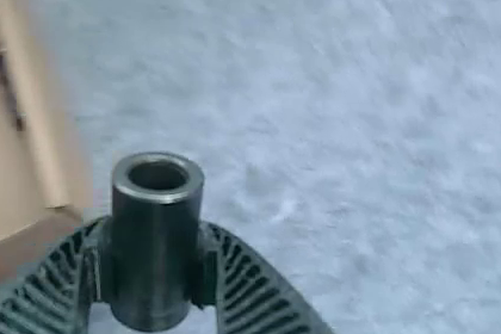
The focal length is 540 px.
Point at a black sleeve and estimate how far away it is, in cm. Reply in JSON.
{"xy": [155, 221], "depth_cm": 10.4}
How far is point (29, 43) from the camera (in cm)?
22.6
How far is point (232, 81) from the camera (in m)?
0.241
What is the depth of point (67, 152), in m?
0.210
